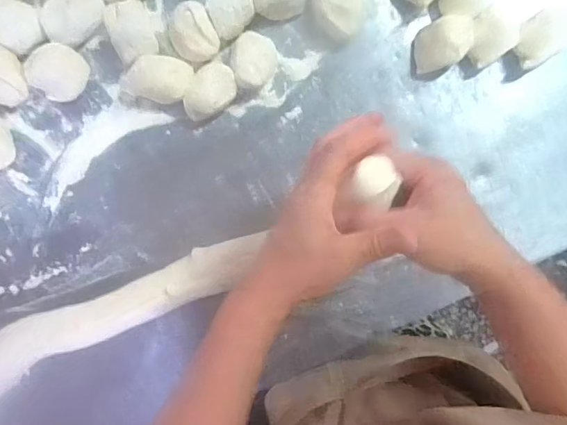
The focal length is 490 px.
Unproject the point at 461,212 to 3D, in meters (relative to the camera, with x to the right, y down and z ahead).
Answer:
(0.113, 0.000, 0.309)

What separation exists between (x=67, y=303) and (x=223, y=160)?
216 millimetres

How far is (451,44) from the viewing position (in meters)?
0.460

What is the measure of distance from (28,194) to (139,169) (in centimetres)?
11.3

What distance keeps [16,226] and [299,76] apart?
0.327 m

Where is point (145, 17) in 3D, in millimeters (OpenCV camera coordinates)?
(-132, -187, 466)

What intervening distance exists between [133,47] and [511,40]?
14.36 inches

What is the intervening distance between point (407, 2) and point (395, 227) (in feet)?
0.987

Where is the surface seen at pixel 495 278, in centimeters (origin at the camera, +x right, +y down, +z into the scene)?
(13.2, 4.1, 30.3)

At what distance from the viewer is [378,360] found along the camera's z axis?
0.498 metres

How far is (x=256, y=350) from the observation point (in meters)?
0.331

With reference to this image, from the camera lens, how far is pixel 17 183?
48.7 cm

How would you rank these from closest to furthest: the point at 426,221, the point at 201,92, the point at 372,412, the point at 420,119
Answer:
1. the point at 426,221
2. the point at 372,412
3. the point at 201,92
4. the point at 420,119

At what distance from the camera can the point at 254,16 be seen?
0.476 m

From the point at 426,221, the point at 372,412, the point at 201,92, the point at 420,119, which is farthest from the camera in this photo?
the point at 420,119

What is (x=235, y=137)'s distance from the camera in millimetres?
497

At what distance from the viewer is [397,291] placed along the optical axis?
0.519 metres

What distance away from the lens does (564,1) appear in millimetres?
490

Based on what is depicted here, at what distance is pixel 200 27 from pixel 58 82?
0.145m

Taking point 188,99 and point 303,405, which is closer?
point 303,405

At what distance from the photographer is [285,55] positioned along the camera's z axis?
492 millimetres

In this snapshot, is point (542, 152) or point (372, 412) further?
point (542, 152)
